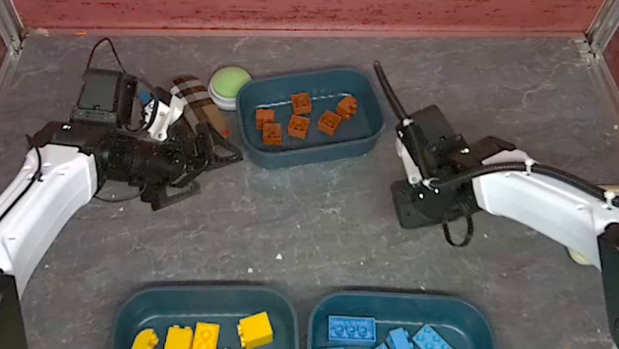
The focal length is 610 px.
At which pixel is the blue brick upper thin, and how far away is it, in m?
(355, 328), 0.849 m
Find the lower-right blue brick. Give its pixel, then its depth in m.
(429, 338), 0.852 m
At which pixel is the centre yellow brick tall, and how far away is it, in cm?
(207, 335), 85.3 cm
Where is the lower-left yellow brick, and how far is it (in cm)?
(178, 344), 82.5 cm
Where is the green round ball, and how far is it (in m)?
(223, 86), 1.125 m
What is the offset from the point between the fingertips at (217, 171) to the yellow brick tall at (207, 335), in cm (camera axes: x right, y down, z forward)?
-1.4, 22.7, -0.4
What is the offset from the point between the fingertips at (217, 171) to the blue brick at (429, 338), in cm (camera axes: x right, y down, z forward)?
29.5, 23.1, -0.6
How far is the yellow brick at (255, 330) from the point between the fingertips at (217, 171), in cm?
22.3
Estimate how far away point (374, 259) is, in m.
0.939
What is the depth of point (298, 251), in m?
0.946
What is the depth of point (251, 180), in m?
1.032
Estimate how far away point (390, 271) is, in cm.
92.7
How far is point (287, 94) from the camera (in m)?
1.120
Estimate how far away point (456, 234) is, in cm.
96.7
